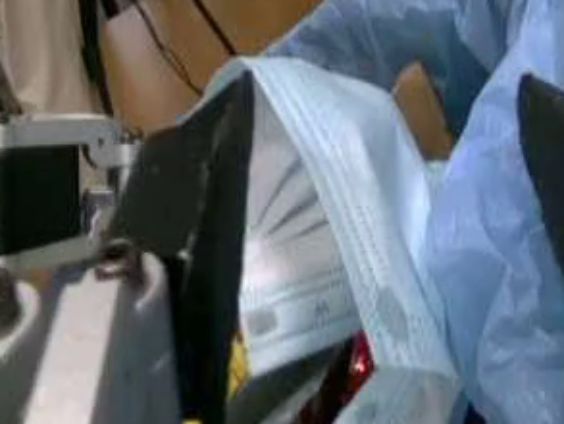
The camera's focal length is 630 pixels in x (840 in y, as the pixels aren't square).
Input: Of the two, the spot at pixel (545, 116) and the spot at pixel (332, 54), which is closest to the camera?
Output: spot at pixel (545, 116)
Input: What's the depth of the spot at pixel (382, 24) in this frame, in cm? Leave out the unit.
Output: 22.9
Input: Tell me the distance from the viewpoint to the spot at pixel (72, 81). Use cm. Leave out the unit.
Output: 139.3
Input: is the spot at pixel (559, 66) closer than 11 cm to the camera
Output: Nope.
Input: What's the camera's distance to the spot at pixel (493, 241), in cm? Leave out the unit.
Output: 14.1
